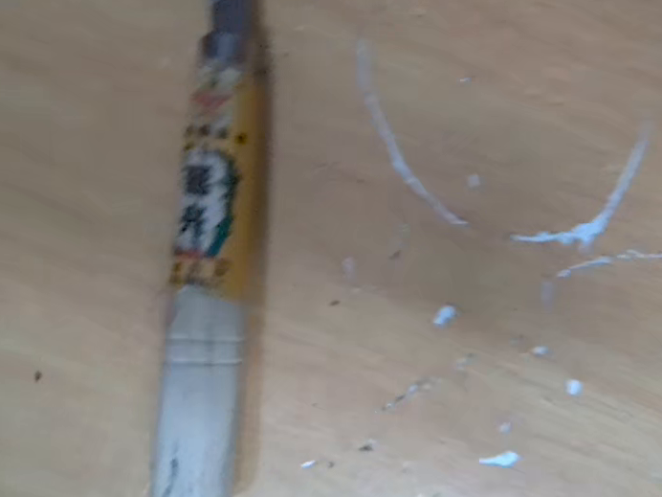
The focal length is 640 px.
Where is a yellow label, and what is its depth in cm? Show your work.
Location: (211, 252)
Opposite edges: (210, 290), (232, 67)
Apparent size = √((232 − 210)² + (290 − 67)²) = 224 px
Physical size ≈ 6.4 cm
Depth = focal length × physical size / apparent size = 640 × 6.4 / 224 = 18.3 cm
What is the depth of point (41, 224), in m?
0.211
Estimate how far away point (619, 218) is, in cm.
20.7
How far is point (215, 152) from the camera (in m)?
0.193
